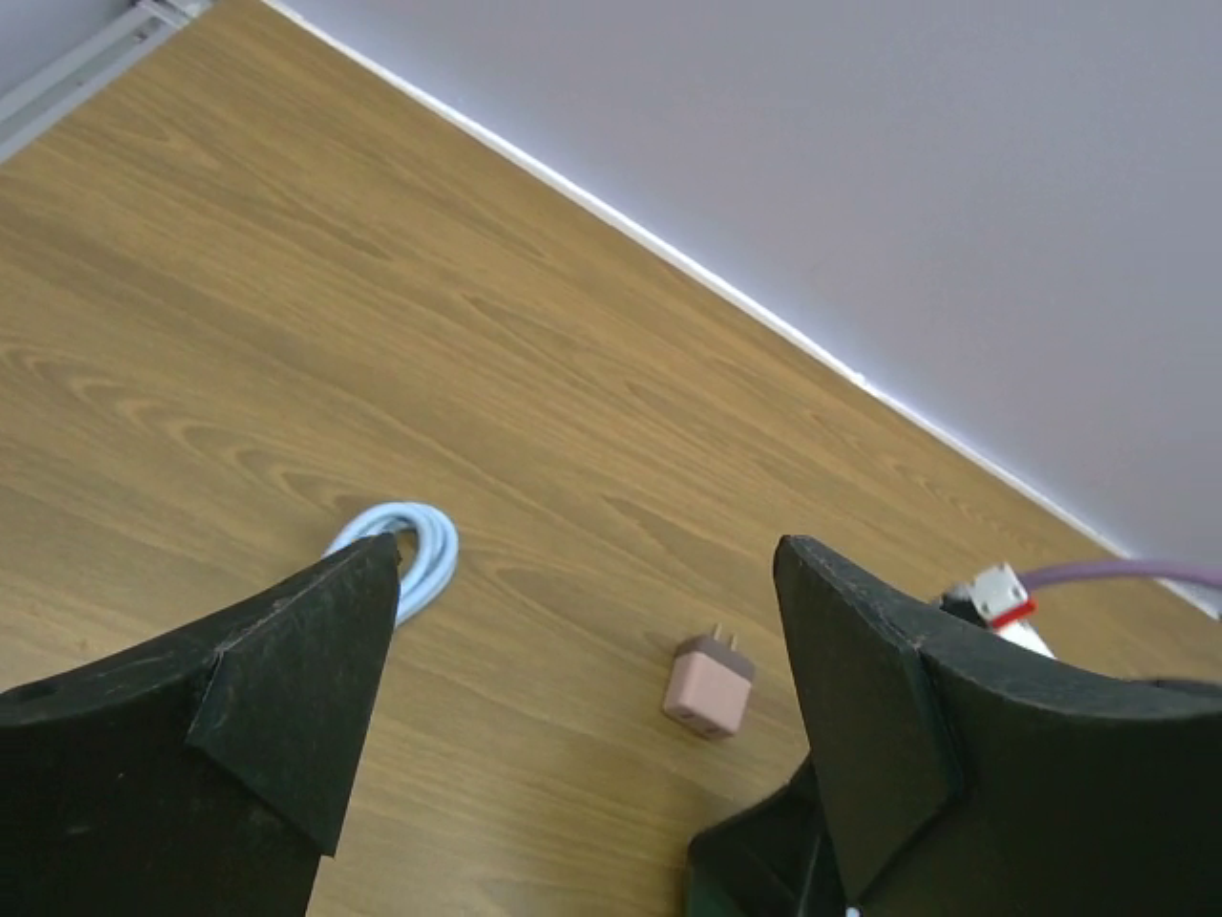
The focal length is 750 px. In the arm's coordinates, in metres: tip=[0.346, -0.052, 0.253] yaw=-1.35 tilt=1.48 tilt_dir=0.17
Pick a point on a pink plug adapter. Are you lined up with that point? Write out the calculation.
Pink plug adapter: at (711, 677)
Where the gripper would land if lowered vertically: (334, 768)
Offset right in the image ≈ 0.186 m
Offset up in the image ≈ 0.061 m
Image right, in the arm's axes = (cos(yaw), sin(yaw)) = (cos(-1.35), sin(-1.35)) = (0.219, -0.976)
Image up, in the arm's axes = (-sin(yaw), cos(yaw)) = (0.976, 0.219)
Move = offset right * image right + offset up * image up = 0.186 * (0.219, -0.976) + 0.061 * (0.976, 0.219) = (0.100, -0.168) m
New position = tip + move = (0.346, -0.052) + (0.100, -0.168) = (0.446, -0.220) m
Distance to move = sqrt(0.100^2 + (-0.168)^2) = 0.196 m
Lined up (within 0.02 m)? 0.196 >= 0.02, so no
